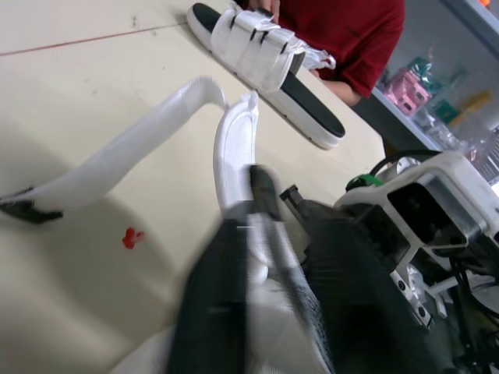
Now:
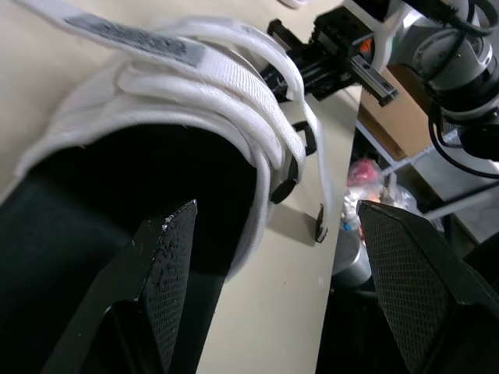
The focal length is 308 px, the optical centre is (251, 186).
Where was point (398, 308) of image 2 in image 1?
on the gripper
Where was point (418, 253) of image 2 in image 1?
on the gripper
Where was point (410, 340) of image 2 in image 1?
on the gripper
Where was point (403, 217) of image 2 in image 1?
on the gripper
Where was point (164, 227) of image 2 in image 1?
on the gripper
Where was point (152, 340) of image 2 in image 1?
on the gripper
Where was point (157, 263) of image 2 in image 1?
on the gripper
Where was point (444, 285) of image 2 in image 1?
on the gripper
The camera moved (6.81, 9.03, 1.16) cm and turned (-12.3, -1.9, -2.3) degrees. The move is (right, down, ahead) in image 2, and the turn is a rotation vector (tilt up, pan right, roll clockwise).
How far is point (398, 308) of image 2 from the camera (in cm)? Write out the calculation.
In image 1: it moves with the camera, so can't triangulate
Depth by eye ~ 7.7 cm
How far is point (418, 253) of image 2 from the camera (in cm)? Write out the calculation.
In image 1: it moves with the camera, so can't triangulate
Depth by eye ~ 7.0 cm
